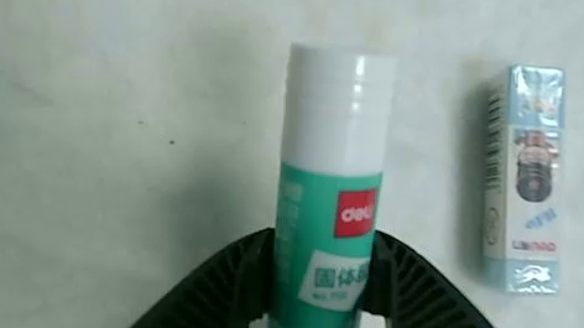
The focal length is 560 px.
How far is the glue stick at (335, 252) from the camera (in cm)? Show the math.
Actual span ≈ 2.0 cm
Endpoints: (274, 247), (370, 255)
Apparent span = sqrt((370 - 274)^2 + (255 - 247)^2) = 96 px
Distance = focal length * actual span / apparent span = 560 * 2.0 / 96 = 11.7 cm
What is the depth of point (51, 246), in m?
0.14
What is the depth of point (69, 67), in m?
0.15
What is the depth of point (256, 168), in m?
0.15
